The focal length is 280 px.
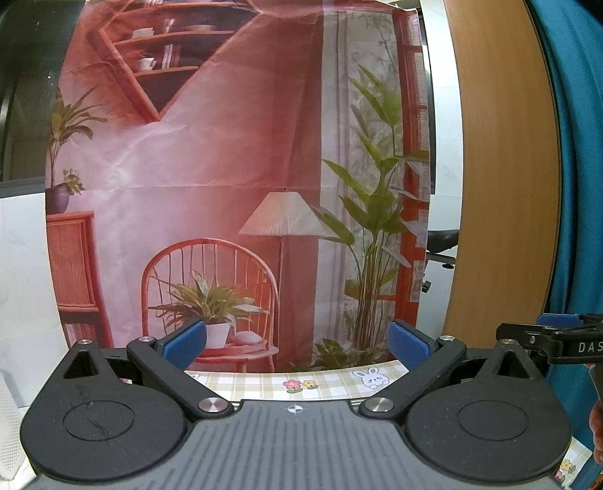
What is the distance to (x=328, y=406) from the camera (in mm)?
60

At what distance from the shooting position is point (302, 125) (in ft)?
2.38

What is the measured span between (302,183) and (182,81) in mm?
455

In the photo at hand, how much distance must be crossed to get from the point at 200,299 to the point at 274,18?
2.874 ft

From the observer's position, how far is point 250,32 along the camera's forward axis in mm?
625

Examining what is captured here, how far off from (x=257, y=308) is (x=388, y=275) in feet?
1.39

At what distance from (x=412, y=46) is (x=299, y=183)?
678mm

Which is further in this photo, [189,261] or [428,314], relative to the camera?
[428,314]

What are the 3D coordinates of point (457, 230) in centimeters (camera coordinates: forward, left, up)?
(101.3, -66.2, 10.2)

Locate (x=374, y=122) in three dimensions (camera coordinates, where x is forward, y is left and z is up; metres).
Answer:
(0.765, -0.240, 0.404)

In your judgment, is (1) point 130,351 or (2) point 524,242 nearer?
(1) point 130,351

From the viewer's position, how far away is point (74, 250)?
2.090 feet

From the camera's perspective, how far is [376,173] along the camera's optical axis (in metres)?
0.80

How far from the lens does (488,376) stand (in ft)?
0.20

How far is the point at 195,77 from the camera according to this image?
62.9 centimetres

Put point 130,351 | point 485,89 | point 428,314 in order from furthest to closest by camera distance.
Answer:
point 428,314 > point 485,89 > point 130,351

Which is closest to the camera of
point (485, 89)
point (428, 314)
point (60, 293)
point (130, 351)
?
point (130, 351)

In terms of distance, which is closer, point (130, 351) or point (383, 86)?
point (130, 351)

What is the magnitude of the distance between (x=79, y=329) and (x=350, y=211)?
3.053 feet

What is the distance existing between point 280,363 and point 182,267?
0.43 metres

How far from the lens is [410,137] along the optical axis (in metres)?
0.80

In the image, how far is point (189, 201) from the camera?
2.304 ft

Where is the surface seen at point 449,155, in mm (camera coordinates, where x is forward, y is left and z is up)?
(1208, -780, 507)
